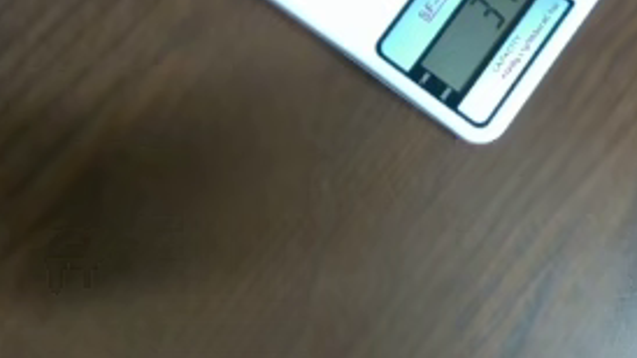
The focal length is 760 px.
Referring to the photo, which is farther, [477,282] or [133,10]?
[133,10]

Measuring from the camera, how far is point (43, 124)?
346 millimetres

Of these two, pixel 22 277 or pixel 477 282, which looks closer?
pixel 477 282

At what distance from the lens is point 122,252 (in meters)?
0.33

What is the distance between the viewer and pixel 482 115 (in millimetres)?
302

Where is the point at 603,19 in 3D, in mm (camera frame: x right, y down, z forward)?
(124, -70, 315)

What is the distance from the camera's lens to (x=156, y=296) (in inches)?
12.94

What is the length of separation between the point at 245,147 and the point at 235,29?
2.06 inches

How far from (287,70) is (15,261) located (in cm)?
13.7

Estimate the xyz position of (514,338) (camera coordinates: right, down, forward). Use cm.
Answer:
(8.1, 6.6, 30.3)

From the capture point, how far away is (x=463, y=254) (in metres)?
0.31

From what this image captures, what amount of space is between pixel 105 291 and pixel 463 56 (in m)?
0.18

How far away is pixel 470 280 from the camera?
1.015 ft

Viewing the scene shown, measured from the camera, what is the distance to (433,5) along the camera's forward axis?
0.31m

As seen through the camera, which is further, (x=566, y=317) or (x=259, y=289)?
(x=259, y=289)

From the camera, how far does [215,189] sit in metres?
0.33

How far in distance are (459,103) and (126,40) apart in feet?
0.48

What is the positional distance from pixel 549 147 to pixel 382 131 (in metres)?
0.07

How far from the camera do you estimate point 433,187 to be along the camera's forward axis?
31.7 cm

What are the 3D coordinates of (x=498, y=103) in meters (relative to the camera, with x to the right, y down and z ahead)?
(0.074, -0.031, 0.302)
